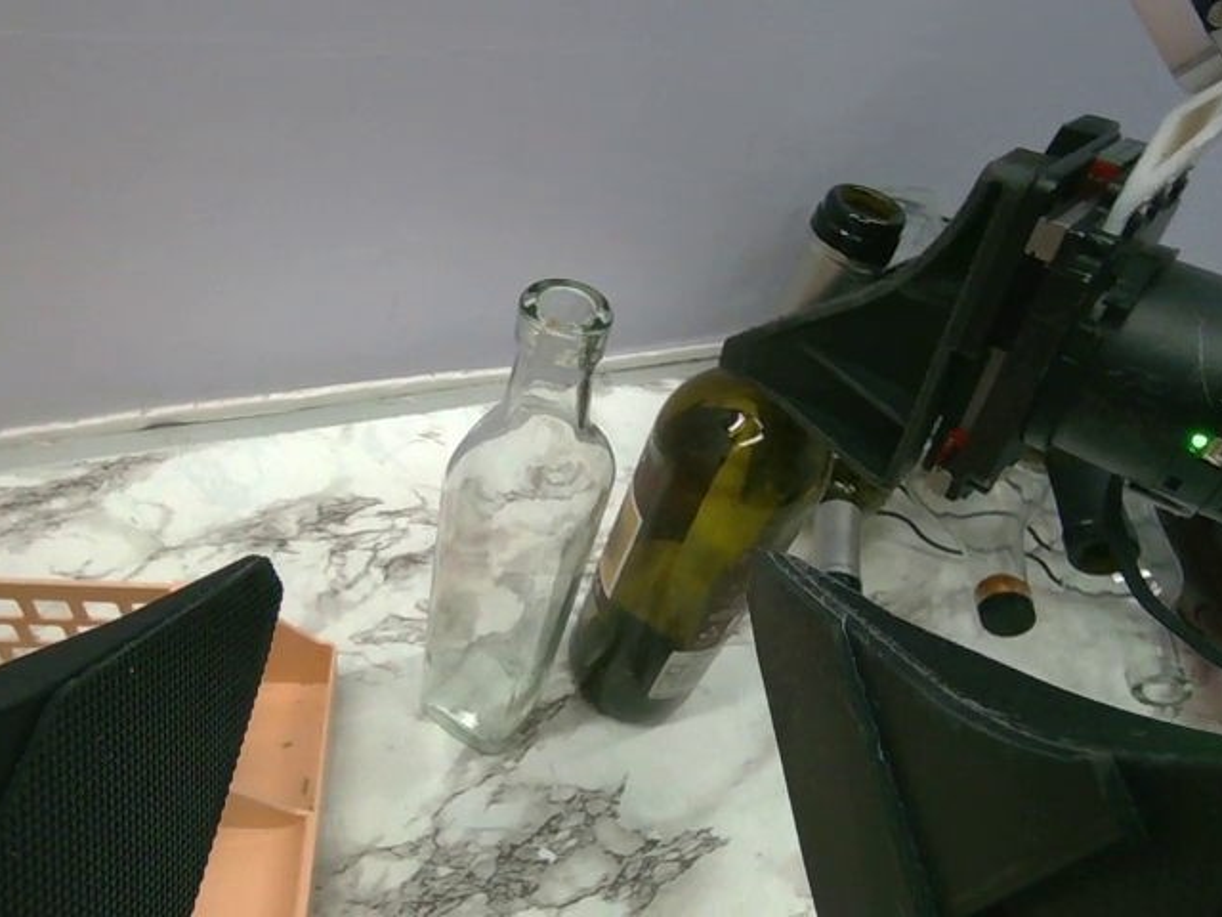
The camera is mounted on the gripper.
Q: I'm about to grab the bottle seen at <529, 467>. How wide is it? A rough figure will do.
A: 2 inches.
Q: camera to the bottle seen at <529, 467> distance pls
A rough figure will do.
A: 11 inches.
